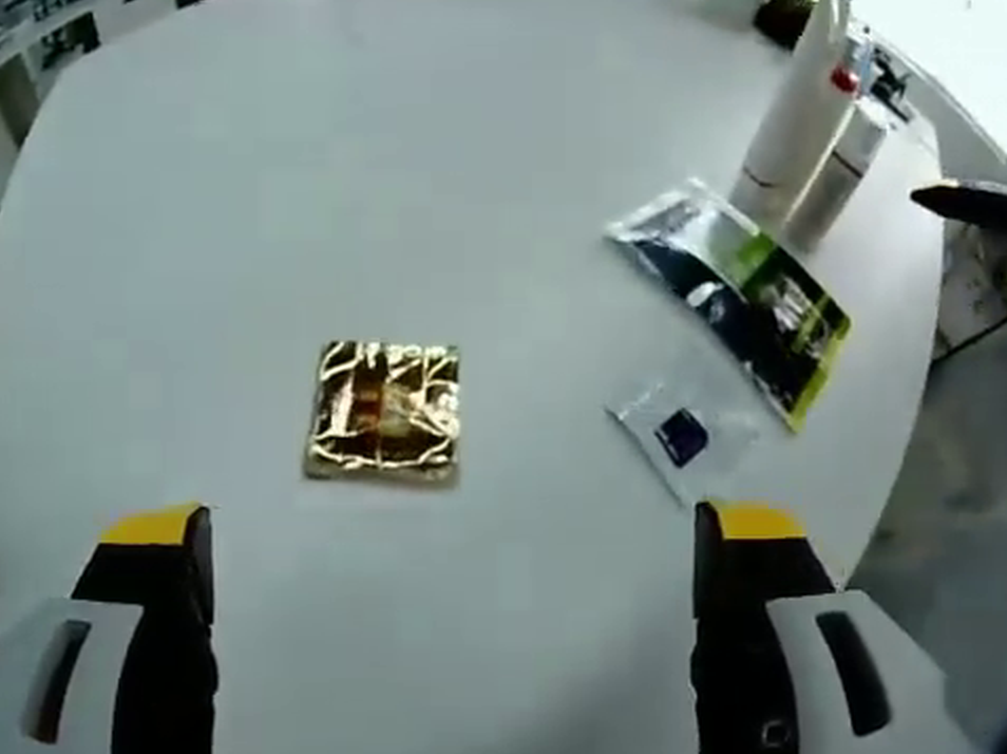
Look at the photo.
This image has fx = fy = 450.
Compute the depth of the tall white squeeze tube at <773, 178> in camera coordinates. Give it in cm. Tell me briefly.
Answer:
Its depth is about 23.3 cm.
Compute the depth of the gold foil packet in camera coordinates. Give it in cm. Tell me briefly.
Answer:
Its depth is about 18.6 cm.
How wide does the hand have to open to take the gold foil packet? Give it in cm. Tell me briefly.
Answer:
Just about 6.1 cm.
